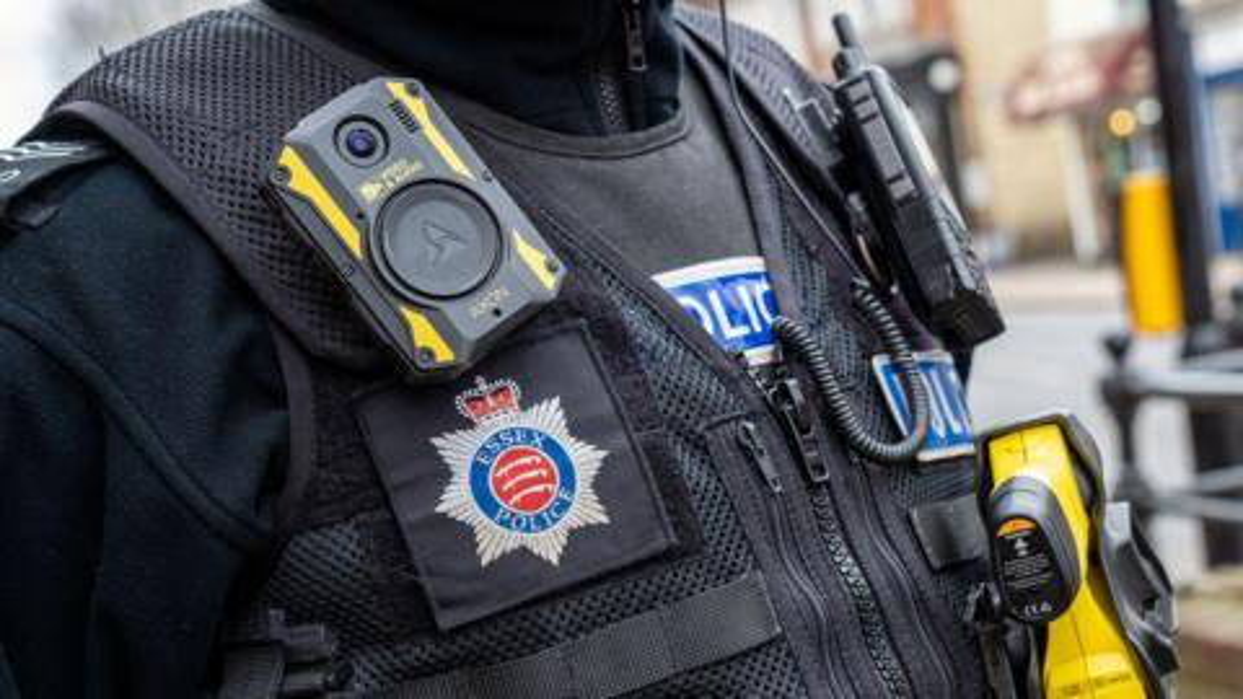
Let's figure out how wide the blue police badge is. -> about 0.058 m
What is the distance between the camera and the black cord at x=840, y=394? -> about 0.910 m
Give me the direct distance from the blue police badge at x=519, y=475 to the black cord at x=840, y=394. -> about 0.156 m
distance from camera to the blue police badge? -> about 0.825 m
